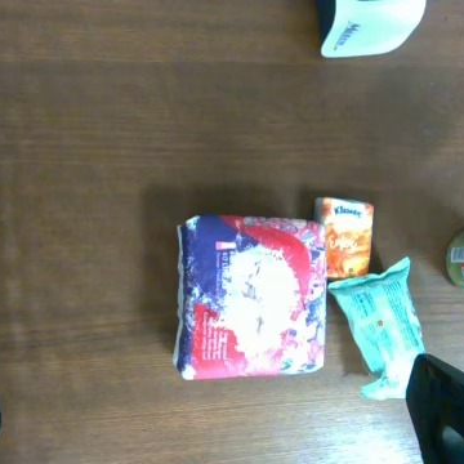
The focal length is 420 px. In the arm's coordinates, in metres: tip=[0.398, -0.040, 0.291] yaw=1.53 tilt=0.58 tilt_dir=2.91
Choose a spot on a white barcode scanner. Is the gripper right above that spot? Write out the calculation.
White barcode scanner: pixel (367, 26)
Where the gripper would land: (164, 302)
Error right in the picture ≈ 0.183 m
Error up in the picture ≈ 0.260 m
Picture right, in the arm's axes = (cos(yaw), sin(yaw)) = (cos(1.53), sin(1.53)) = (0.041, 0.999)
Picture up, in the arm's axes = (-sin(yaw), cos(yaw)) = (-0.999, 0.041)
Move = error right · picture right + error up · picture up = 0.183 · (0.041, 0.999) + 0.260 · (-0.999, 0.041) = (-0.252, 0.193) m
Goal = tip + move = (0.398, -0.040) + (-0.252, 0.193) = (0.146, 0.153) m
Distance to move = √((-0.252)² + 0.193²) = 0.317 m
Lined up (within 0.02 m)? 0.317 ≥ 0.02, so no
